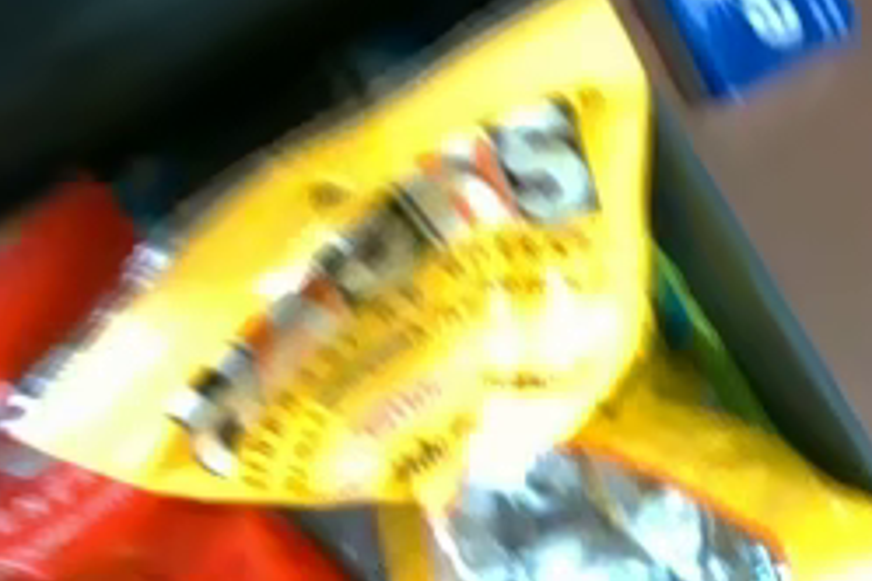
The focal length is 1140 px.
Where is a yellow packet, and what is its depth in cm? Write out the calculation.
Pixel: (390, 313)
Opposite edges: (119, 477), (645, 156)
Span in pixels = sqrt((645 - 119)^2 + (477 - 156)^2) = 616 px
Physical span: about 9.8 cm
Distance = focal length * physical span / span in pixels = 1140 * 9.8 / 616 = 18.1 cm
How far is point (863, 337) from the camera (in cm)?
27.7
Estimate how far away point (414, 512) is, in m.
0.191
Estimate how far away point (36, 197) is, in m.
0.204
